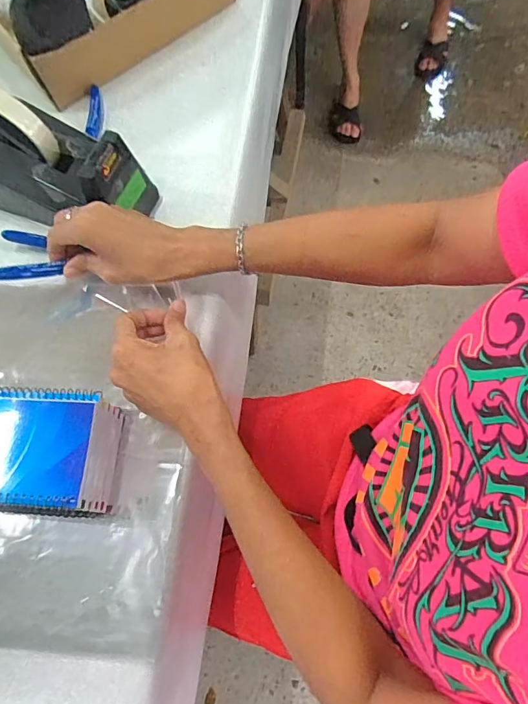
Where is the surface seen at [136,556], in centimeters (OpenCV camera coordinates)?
(-10.7, 17.5, 36.4)

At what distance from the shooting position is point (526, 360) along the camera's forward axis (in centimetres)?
23.2

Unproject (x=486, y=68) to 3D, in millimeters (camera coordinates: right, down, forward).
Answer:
(718, -891, 1506)

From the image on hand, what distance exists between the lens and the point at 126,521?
0.38 metres

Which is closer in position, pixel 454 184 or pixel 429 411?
pixel 429 411

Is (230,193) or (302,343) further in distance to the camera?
(302,343)

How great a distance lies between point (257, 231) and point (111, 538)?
28.9 centimetres

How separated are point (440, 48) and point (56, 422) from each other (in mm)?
1735

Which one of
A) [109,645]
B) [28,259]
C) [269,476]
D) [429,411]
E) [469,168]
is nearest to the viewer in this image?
[429,411]

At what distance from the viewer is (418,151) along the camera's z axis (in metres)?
1.44

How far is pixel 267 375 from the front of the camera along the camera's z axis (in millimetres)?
1258

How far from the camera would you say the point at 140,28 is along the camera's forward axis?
0.54 m

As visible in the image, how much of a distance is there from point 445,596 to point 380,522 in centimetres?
15.6

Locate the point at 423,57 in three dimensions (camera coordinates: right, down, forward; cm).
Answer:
(51.7, -92.9, 152.4)

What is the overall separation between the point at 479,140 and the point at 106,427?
1.51 m

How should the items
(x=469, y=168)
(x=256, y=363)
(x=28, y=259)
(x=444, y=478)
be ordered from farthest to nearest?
1. (x=469, y=168)
2. (x=256, y=363)
3. (x=28, y=259)
4. (x=444, y=478)

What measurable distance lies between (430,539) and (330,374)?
1008 millimetres

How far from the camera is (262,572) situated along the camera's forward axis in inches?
11.51

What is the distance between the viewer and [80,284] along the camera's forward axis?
1.498ft

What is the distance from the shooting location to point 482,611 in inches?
7.55

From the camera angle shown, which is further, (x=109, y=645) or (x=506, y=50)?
(x=506, y=50)

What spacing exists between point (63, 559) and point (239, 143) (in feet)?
1.51

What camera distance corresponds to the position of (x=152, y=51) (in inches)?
22.76
